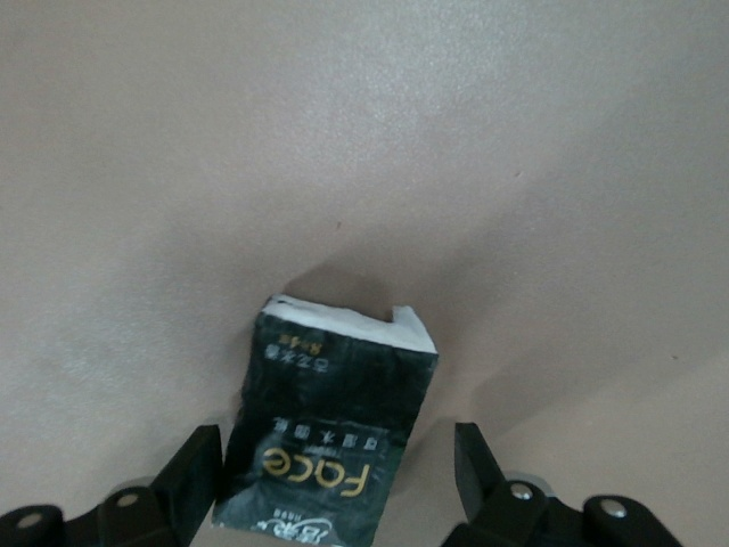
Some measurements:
Input: Estimate the distance from the camera to point (334, 458). [millimeters]
Output: 130 mm, roughly.
Input: What is the depth value of the wrapper near (330, 426)? [millimeters]
Output: The camera is 128 mm from the wrapper near (330, 426).
Input: For this image, is point (283, 46) less than 60 mm away from the camera? Reply YES or NO.
Output: NO
Input: I'm wondering how far point (299, 487) is from the wrapper near (330, 426). [millimeters]
Output: Best guess: 22 mm.
Input: Distance of point (550, 130) from the lens? [millimeters]
Output: 133 mm.
Input: How far off is point (431, 89) from whoever took this picture? [millimeters]
Output: Estimated at 130 mm.
Input: From the camera, how far is point (162, 381)? [millimeters]
Output: Its depth is about 147 mm.
Input: Using depth, how far is point (283, 46) from point (334, 458)? [millimeters]
Output: roughly 121 mm
